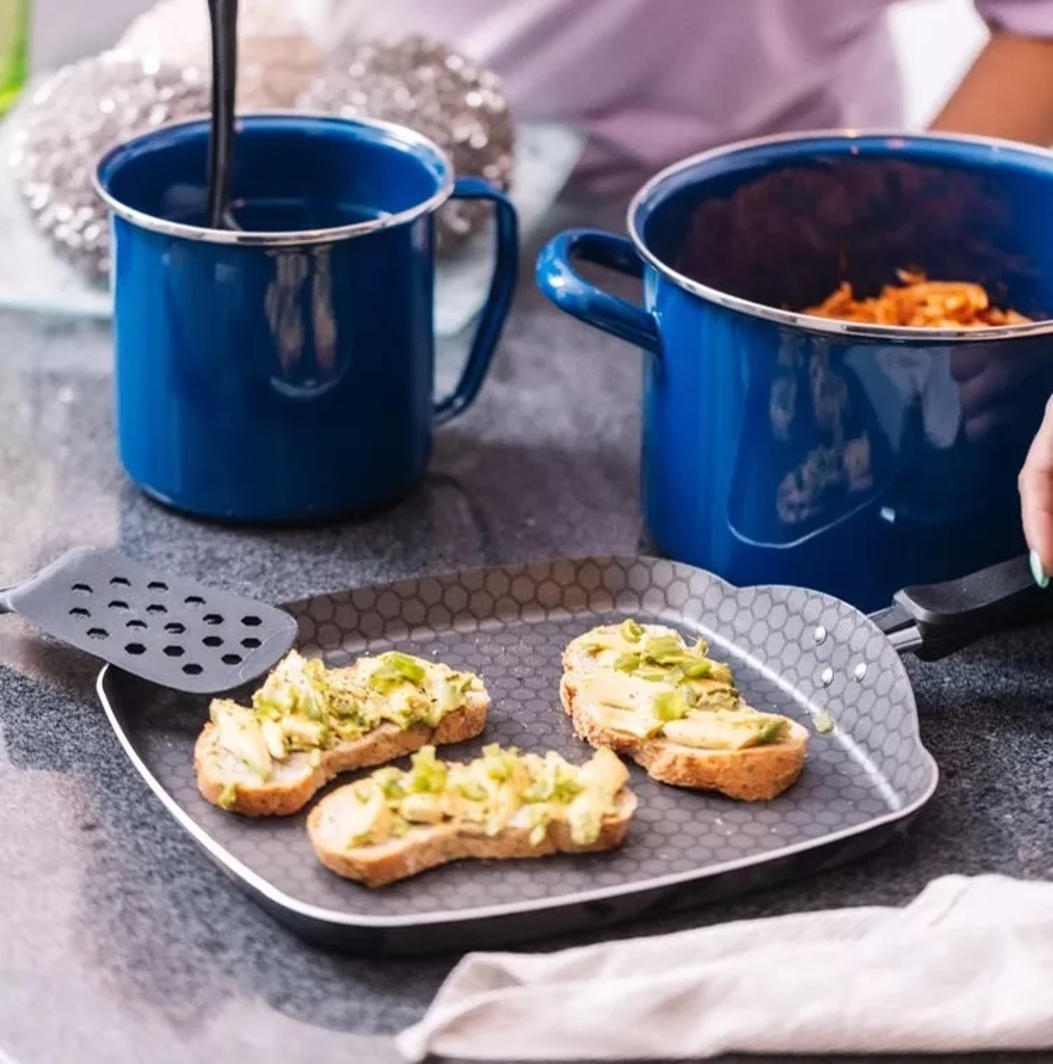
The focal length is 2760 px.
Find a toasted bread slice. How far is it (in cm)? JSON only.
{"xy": [468, 817], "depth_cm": 83.3}
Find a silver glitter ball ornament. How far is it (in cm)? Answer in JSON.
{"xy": [82, 141], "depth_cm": 117.0}
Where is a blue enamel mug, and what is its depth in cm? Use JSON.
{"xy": [285, 316], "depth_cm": 98.4}
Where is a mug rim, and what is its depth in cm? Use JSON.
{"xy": [277, 235], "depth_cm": 96.5}
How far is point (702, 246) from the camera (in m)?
1.05
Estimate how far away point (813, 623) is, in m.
0.93
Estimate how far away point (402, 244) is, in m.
1.00
